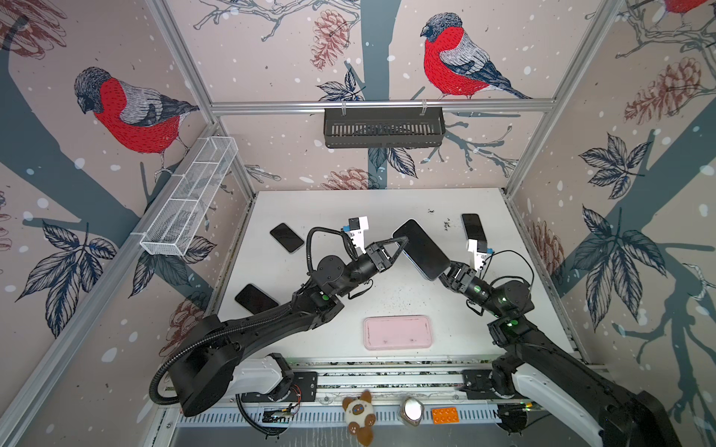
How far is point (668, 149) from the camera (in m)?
0.59
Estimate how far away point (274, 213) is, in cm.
118.5
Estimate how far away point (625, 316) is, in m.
0.70
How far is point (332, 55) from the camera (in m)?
0.87
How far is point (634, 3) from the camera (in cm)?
68.9
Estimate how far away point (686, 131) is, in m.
0.56
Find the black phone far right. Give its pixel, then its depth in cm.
(473, 228), 111.1 cm
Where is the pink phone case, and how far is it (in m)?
(390, 332), 0.818 m
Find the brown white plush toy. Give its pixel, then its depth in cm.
(360, 417), 67.4 cm
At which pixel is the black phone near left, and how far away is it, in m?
(253, 295), 0.930 m
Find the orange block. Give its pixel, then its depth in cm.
(445, 415), 69.3 cm
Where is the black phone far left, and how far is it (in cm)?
(285, 235), 109.4 cm
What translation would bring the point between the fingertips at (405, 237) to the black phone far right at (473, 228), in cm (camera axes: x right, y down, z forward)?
34.5, 0.1, 45.6
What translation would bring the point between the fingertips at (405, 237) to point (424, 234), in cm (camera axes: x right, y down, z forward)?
4.5, -0.8, 0.3
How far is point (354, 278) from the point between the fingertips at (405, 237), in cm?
15.6
